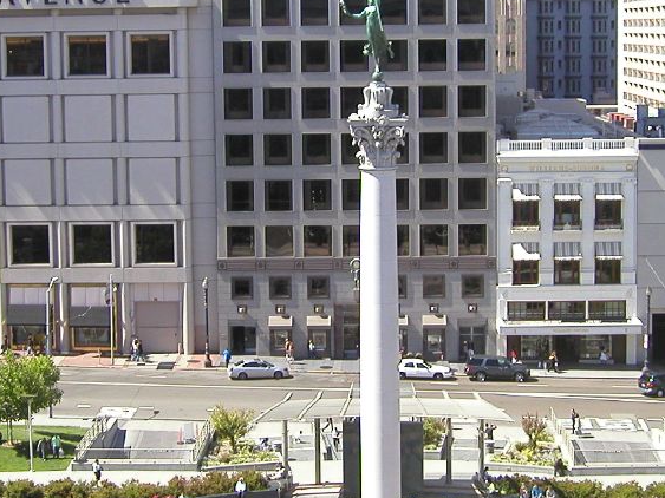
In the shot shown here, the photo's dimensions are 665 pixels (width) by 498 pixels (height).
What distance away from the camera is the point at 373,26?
173 ft

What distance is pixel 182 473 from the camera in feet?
244

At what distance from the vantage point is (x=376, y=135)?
52047mm

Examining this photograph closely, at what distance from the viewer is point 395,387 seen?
172 ft

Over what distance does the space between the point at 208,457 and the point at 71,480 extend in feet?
24.5

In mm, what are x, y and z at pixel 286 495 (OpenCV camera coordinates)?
(-2116, 11198, 72187)

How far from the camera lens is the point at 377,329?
52.1 m

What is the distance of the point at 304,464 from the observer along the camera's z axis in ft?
254

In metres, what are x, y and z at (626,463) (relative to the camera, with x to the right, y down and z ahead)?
(13.90, 10.11, 75.31)

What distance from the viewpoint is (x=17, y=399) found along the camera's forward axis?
77414 millimetres

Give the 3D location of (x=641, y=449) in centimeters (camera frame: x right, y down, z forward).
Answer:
(1480, 955, 7617)

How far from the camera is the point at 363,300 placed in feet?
171

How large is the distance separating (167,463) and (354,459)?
10147mm

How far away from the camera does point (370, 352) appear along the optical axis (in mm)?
52275

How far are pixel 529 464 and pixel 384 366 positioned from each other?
2562 cm

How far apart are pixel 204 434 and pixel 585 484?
62.5 ft

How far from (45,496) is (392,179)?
26592mm

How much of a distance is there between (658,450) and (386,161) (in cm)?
3032
